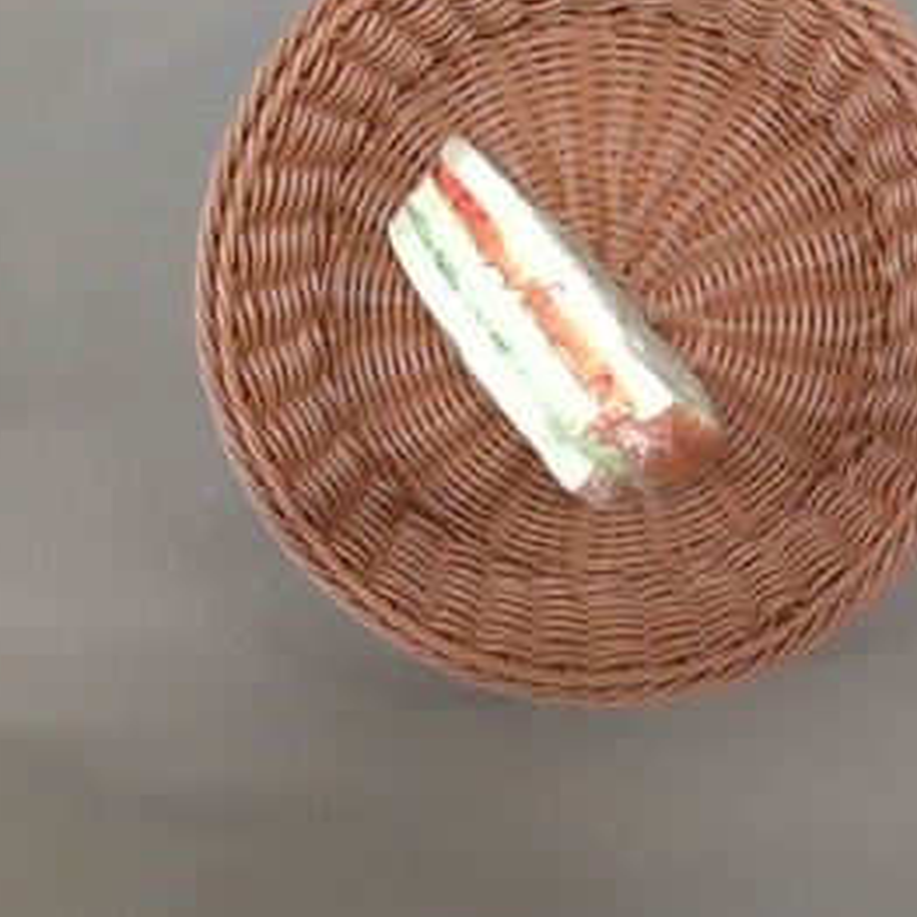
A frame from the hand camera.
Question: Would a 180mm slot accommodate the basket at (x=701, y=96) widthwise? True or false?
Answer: False

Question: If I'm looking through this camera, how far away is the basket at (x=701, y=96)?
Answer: 510mm

